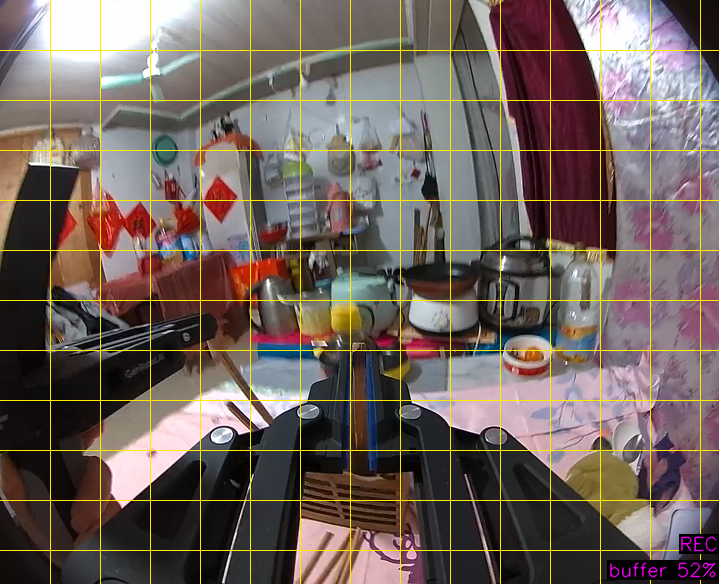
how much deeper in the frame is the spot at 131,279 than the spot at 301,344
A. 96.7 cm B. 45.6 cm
B
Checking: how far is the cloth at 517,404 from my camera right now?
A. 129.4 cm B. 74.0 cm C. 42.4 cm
C
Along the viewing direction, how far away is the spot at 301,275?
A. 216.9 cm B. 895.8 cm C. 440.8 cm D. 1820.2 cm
A
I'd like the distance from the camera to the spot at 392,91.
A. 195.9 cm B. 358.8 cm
A
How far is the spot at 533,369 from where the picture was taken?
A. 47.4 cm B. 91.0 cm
A
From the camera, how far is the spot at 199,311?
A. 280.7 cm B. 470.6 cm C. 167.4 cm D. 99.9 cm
C
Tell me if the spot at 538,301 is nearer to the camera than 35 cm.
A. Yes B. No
B
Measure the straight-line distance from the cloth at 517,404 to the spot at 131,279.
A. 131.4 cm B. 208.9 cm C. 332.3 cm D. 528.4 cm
B
